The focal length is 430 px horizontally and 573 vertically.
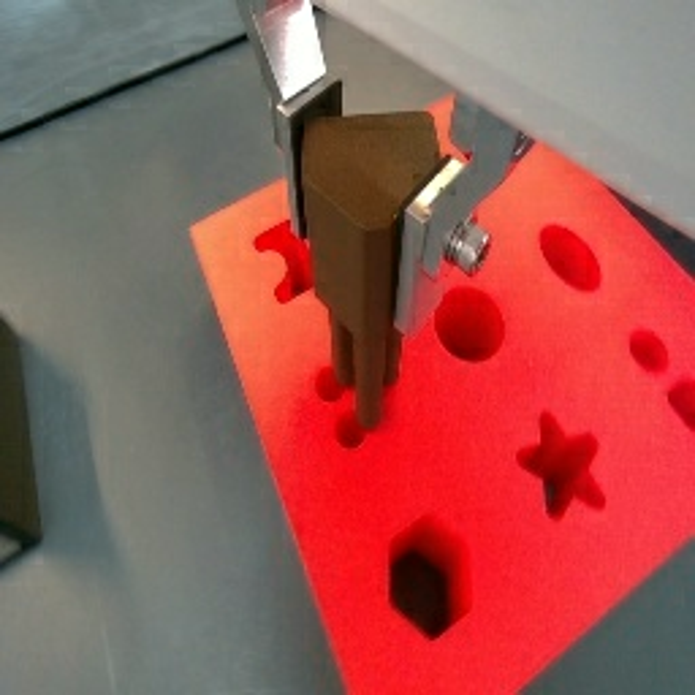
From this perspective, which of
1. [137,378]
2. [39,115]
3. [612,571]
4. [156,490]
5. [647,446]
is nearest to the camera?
[612,571]

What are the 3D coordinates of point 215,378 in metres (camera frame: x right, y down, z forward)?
(-0.078, 0.015, 0.265)

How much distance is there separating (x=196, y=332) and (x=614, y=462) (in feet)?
0.786

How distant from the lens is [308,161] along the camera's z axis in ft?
0.405

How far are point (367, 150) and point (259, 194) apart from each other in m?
0.151

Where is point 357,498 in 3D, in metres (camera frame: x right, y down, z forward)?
(0.007, 0.049, 0.182)

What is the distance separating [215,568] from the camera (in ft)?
0.720

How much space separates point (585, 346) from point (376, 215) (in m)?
0.149

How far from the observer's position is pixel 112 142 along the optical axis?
0.361 m

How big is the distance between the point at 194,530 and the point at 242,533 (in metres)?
0.027

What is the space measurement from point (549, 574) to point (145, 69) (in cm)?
43.4

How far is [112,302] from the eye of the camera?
0.957 feet

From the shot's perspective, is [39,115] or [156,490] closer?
[156,490]

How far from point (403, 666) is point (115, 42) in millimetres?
436

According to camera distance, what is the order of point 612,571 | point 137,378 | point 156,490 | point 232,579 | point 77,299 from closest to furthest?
1. point 612,571
2. point 232,579
3. point 156,490
4. point 137,378
5. point 77,299

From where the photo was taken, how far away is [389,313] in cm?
14.0

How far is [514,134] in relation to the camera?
0.091 meters

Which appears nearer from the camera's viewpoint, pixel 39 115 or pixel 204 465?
pixel 204 465

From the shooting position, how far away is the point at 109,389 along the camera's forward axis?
26.4 centimetres

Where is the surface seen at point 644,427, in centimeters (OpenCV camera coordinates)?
(13.9, 2.7, 19.1)

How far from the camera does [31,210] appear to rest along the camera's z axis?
33.1 cm

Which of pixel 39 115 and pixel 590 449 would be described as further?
pixel 39 115

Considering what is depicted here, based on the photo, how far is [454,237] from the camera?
113 millimetres
